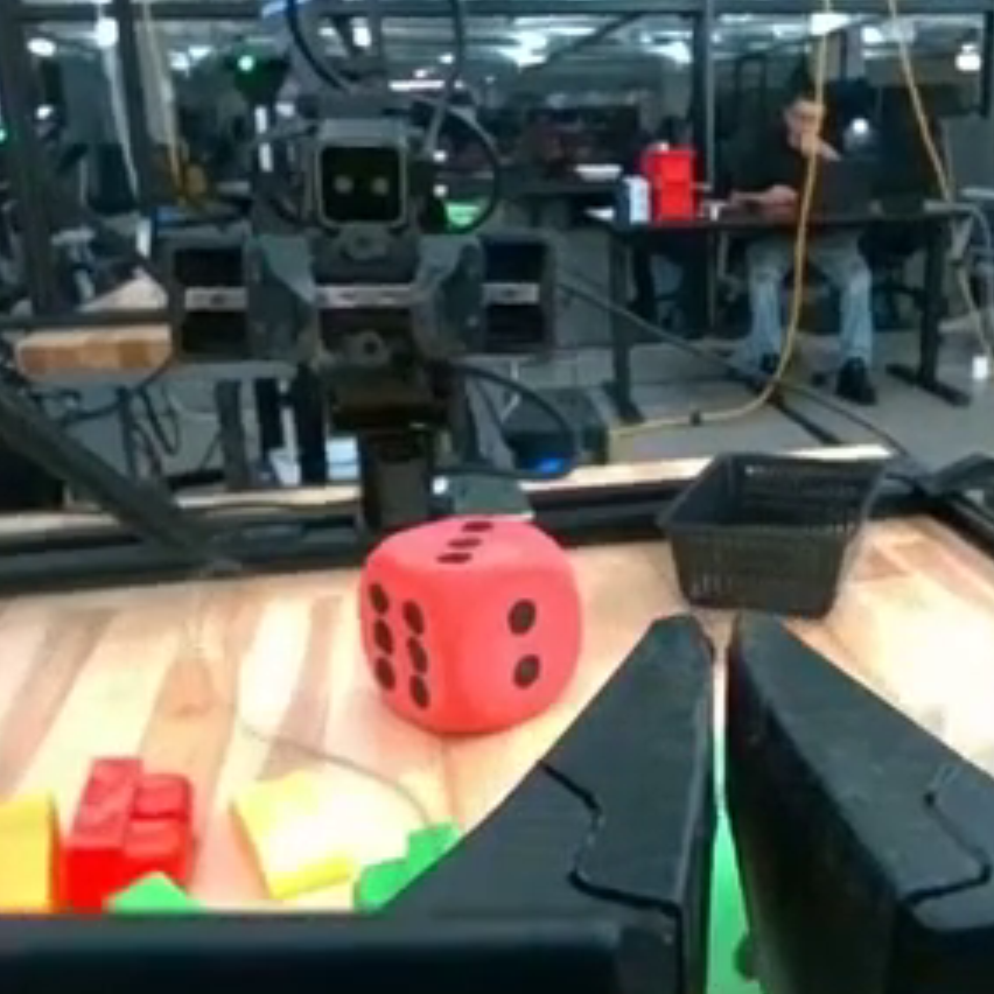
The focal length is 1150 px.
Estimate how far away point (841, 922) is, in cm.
6.9
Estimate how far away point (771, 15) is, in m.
4.434
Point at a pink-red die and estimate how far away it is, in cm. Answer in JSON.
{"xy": [467, 596], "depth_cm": 50.1}
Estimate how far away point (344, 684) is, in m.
0.582
